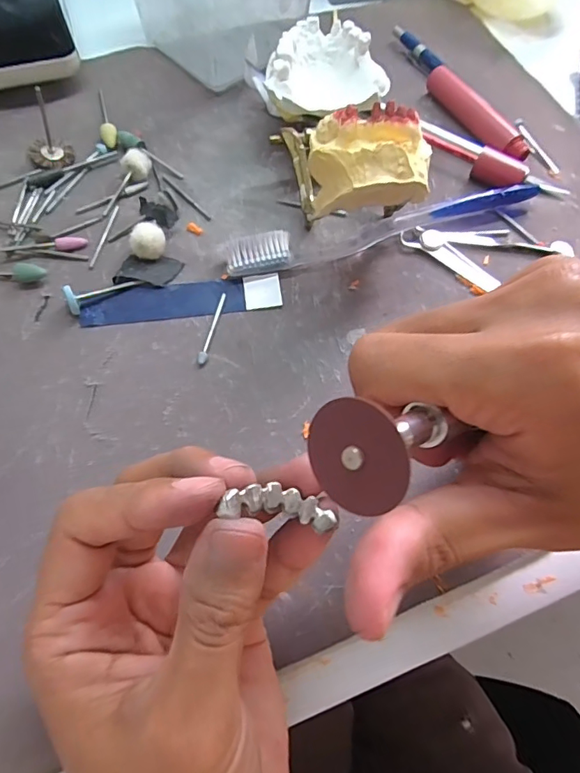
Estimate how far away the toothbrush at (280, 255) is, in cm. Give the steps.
Edges: (224, 253), (539, 194)
True size across the view ~ 18.0 cm
Size in the image = sqrt((539 - 224)**2 + (253 - 194)**2) = 320 px
Focal length ~ 490 px
Distance from the camera = focal length * true size / size in the image = 490 * 18.0 / 320 = 27.6 cm
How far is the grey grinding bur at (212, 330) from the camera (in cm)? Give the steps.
Edges: (224, 293), (199, 367)
True size across the view ~ 4.0 cm
Size in the image = sqrt((224 - 199)**2 + (367 - 293)**2) = 78 px
Distance from the camera = focal length * true size / size in the image = 490 * 4.0 / 78 = 25.1 cm
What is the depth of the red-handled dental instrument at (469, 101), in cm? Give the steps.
Edges: (393, 32), (528, 155)
True size across the view ~ 12.2 cm
Size in the image = sqrt((528 - 393)**2 + (155 - 32)**2) = 183 px
Distance from the camera = focal length * true size / size in the image = 490 * 12.2 / 183 = 32.7 cm
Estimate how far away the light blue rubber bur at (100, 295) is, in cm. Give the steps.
Edges: (62, 289), (142, 283)
True size across the view ~ 4.1 cm
Size in the image = sqrt((142 - 62)**2 + (289 - 283)**2) = 80 px
Distance from the camera = focal length * true size / size in the image = 490 * 4.1 / 80 = 25.1 cm
